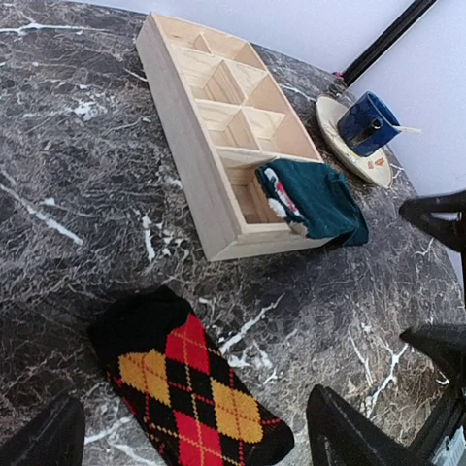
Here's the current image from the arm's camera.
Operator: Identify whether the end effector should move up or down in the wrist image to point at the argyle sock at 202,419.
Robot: down
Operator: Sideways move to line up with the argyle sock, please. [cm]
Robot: right by 0.7
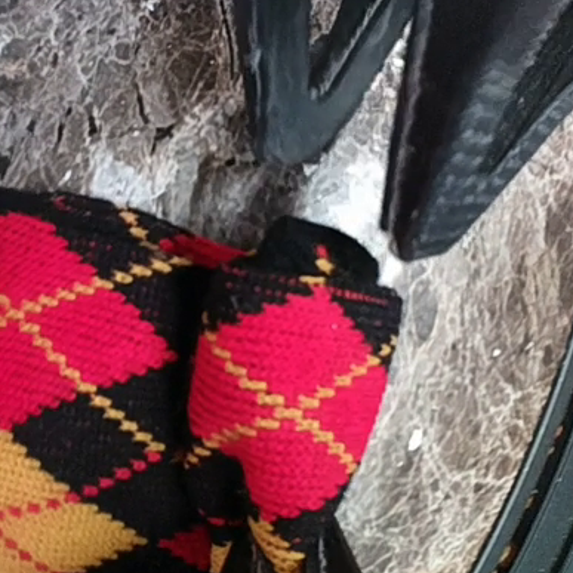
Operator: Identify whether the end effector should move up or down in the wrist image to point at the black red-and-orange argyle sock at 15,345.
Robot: up
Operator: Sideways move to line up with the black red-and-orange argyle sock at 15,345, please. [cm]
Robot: left by 4.7
